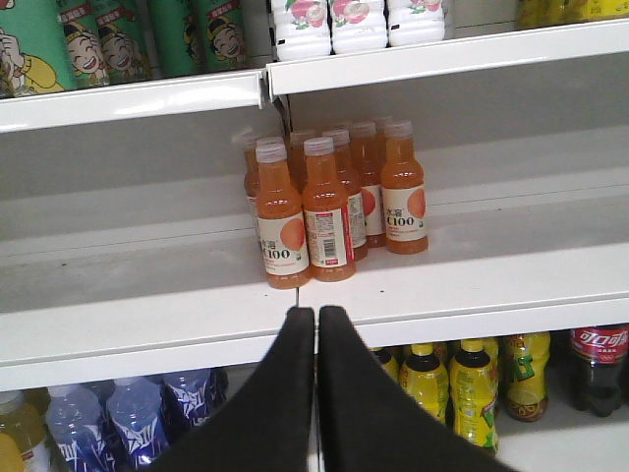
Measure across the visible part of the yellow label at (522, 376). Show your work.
Actual size ≈ 5.8 cm
Opposite edges: (504, 376), (543, 376)
Size in pixels = 543 − 504 = 39 px
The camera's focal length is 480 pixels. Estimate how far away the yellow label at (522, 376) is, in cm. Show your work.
Distance from the camera = focal length × actual size ÷ size in pixels = 480 × 5.8 ÷ 39 = 71.4 cm
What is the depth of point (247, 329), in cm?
58.6
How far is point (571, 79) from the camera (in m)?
0.807
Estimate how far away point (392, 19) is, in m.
0.543
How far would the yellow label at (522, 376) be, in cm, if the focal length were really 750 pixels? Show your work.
Distance from the camera = focal length × actual size ÷ size in pixels = 750 × 5.8 ÷ 39 = 111.5 cm
